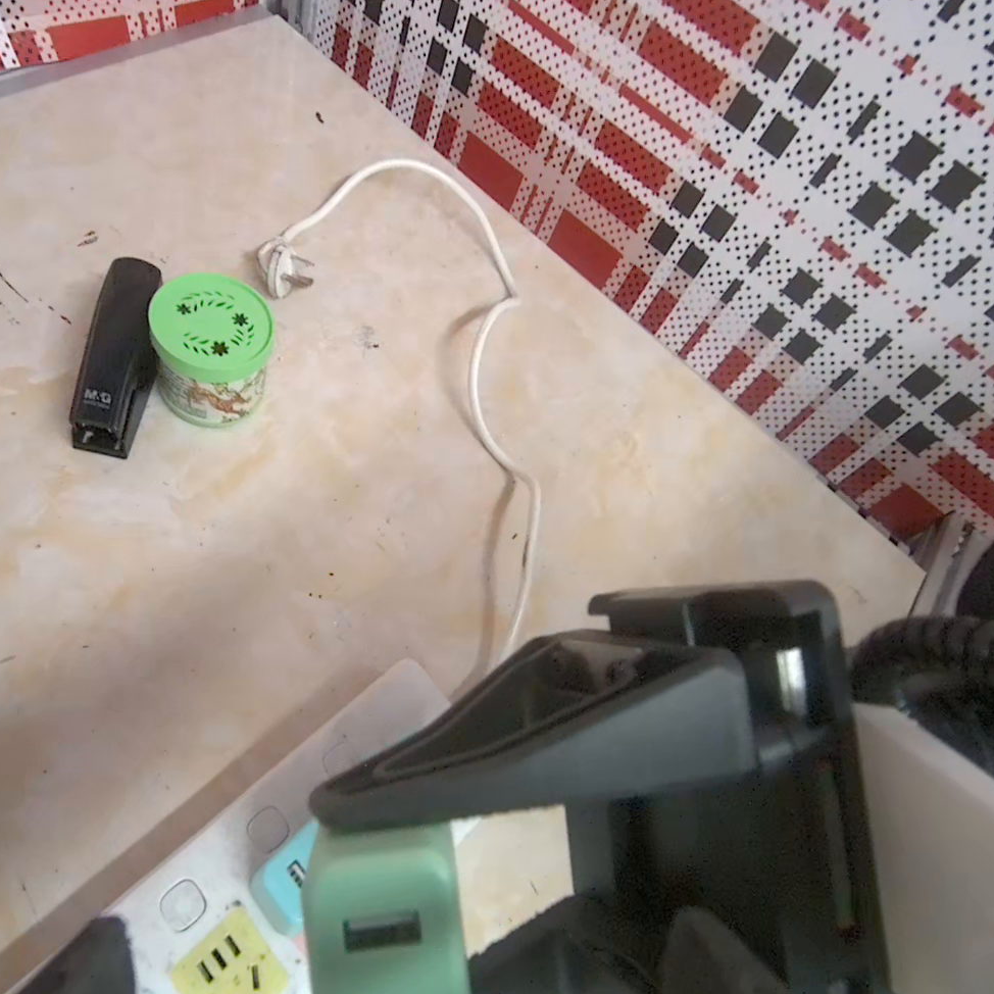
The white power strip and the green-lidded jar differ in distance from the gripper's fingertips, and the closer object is the white power strip.
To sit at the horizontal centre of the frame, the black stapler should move right.
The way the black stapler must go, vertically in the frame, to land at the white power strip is down.
